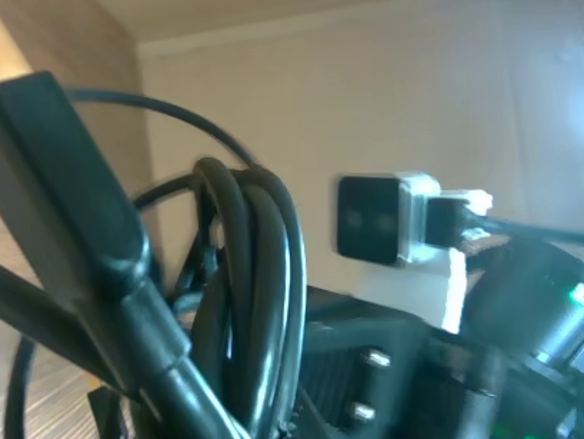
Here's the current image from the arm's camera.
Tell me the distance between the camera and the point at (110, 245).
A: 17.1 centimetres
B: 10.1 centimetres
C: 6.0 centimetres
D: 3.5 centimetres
C
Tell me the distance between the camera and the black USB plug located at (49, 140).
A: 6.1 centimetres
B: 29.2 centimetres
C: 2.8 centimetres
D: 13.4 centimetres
A
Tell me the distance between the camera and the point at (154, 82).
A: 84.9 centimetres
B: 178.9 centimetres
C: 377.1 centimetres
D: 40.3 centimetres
A
